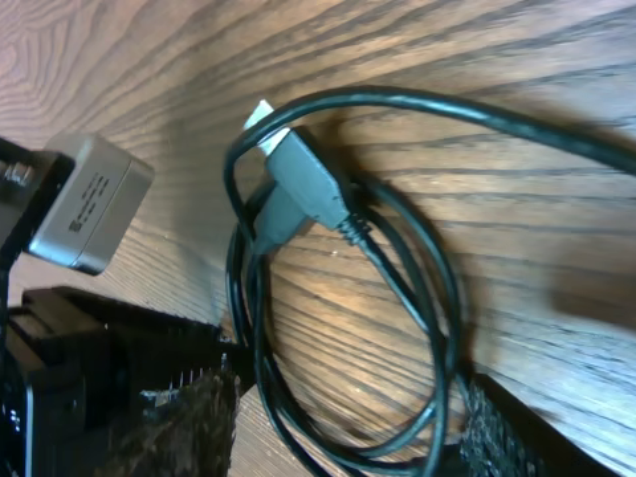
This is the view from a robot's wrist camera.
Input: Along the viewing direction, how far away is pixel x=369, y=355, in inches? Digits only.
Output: 6.1
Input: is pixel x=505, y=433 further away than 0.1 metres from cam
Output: no
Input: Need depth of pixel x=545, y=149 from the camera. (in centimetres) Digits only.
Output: 9.2
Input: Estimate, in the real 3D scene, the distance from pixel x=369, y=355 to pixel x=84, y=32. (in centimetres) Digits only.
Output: 23.8
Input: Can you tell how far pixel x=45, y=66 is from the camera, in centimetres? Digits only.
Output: 31.6
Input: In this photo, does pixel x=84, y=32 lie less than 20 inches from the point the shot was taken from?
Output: yes
